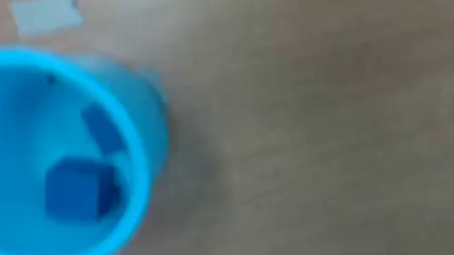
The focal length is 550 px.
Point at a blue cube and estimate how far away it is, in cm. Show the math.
Pixel: (80, 185)
Opposite edges: (45, 189), (116, 189)
Size in pixels = 116 − 45 = 71 px
Real size ≈ 3.5 cm
Distance = focal length × real size / size in pixels = 550 × 3.5 / 71 = 27.1 cm
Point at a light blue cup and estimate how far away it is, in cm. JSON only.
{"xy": [42, 90], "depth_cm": 28.3}
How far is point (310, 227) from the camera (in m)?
0.31
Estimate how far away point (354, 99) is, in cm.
28.9
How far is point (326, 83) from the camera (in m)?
0.29
